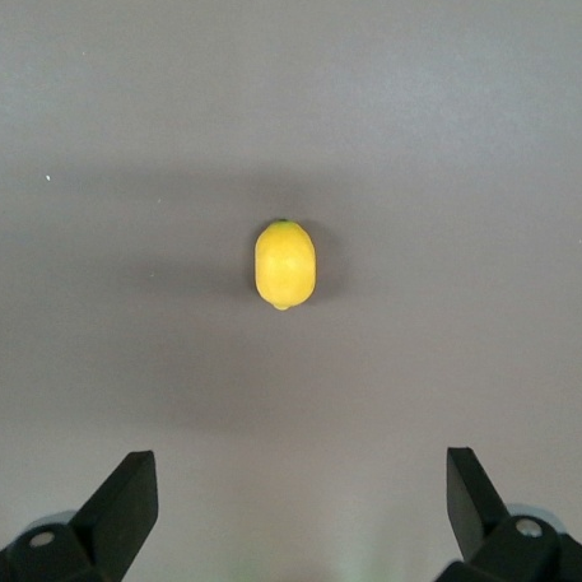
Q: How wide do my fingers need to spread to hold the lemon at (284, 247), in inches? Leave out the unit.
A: 2.3
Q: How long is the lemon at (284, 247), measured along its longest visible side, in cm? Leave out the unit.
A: 8.8
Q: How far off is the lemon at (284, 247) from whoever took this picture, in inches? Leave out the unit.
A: 18.7
